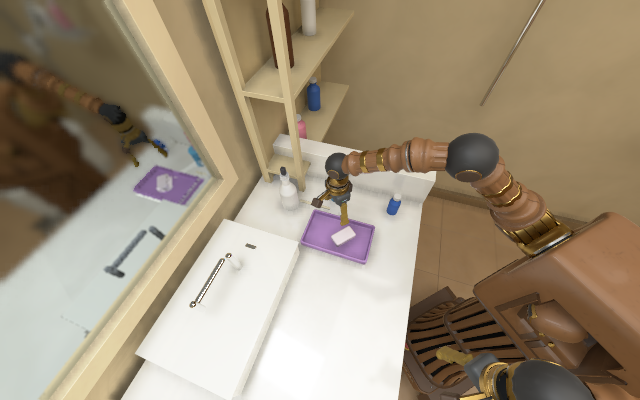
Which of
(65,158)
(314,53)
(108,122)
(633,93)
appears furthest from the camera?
(633,93)

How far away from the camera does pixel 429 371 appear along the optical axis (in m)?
1.225

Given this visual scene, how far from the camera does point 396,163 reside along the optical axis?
0.512m

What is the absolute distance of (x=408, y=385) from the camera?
4.525 feet

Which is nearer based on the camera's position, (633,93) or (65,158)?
(65,158)

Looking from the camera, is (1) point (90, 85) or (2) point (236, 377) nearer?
(1) point (90, 85)

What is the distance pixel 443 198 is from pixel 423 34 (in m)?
1.329

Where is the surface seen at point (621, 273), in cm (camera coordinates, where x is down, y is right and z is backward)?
(14.4, 59.1, -46.6)

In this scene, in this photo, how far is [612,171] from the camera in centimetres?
148.3

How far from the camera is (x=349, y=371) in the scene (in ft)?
2.288

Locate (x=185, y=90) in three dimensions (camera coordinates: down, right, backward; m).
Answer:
(-0.260, -0.319, -0.565)

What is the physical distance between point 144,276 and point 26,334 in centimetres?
21.1

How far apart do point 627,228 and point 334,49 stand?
1.483m

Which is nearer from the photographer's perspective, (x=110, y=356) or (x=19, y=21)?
(x=19, y=21)

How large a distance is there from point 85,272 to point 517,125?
203.5cm

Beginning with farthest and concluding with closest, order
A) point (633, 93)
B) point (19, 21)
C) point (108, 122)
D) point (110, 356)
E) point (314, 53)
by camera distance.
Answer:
point (633, 93) > point (314, 53) > point (110, 356) > point (108, 122) > point (19, 21)

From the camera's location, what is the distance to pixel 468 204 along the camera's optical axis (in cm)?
206.5

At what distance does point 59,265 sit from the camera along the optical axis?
0.435m

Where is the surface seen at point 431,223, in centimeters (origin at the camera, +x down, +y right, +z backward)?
(19.5, 92.7, -197.9)

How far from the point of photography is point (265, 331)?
749 millimetres

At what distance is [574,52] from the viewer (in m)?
1.118

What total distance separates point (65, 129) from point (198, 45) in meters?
0.418

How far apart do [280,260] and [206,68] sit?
636mm
